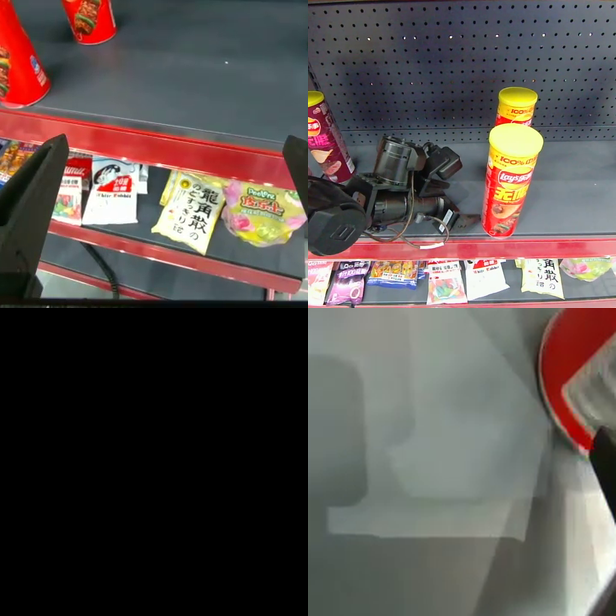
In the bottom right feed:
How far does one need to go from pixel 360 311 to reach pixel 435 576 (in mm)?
87

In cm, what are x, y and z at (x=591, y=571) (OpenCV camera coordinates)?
(3.5, 3.1, 14.4)

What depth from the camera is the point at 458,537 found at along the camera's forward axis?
140 mm

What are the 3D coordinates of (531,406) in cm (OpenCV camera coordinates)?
(2.0, -1.7, 15.5)

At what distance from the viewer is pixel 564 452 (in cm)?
15.2

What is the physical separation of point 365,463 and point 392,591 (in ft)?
0.123

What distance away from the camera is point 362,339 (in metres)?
0.152

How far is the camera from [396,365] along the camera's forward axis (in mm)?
152

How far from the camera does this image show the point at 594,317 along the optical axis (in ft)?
0.416

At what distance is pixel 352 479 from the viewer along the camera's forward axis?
0.139 m

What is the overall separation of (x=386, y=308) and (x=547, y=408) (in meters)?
0.060

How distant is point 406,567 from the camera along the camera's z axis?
5.33 inches

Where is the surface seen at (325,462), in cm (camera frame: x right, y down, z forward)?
(-4.1, 0.0, 13.9)

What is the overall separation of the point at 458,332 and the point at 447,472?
0.046m

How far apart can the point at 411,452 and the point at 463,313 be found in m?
0.050

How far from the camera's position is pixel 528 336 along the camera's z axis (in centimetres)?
16.1

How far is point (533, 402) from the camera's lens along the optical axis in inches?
6.11

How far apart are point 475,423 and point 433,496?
2.6 cm
